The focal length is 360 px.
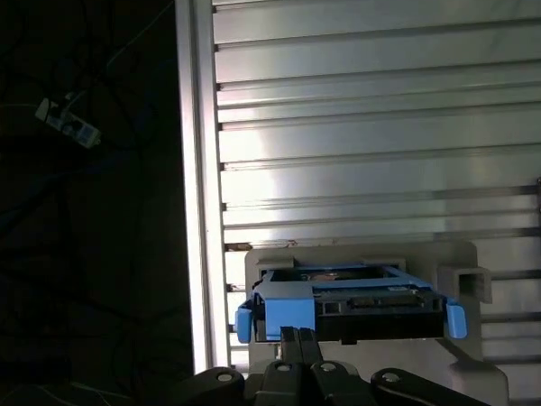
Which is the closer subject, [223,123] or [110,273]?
[223,123]

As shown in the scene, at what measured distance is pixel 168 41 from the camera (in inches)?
48.29

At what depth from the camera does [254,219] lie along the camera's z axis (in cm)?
35.0

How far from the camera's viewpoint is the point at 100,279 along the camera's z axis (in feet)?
3.96

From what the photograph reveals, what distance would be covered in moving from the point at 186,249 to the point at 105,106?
562mm

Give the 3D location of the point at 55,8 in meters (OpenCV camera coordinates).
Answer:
(-0.747, -0.675, 1.242)

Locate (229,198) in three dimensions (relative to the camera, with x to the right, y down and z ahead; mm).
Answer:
(-40, -4, 352)

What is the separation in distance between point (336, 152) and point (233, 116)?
108 millimetres

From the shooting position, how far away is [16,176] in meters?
1.21

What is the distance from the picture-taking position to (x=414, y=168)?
0.34 meters

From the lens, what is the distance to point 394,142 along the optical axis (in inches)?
13.48

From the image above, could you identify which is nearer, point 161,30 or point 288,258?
point 288,258

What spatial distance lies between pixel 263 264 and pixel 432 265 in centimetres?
16.0

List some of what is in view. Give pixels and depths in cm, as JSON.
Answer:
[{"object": "pale grey holder", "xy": [454, 258], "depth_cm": 33.1}]

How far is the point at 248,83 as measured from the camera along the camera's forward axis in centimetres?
35.4

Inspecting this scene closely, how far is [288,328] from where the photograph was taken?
158mm

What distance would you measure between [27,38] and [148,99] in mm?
478

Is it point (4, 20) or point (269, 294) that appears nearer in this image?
point (269, 294)
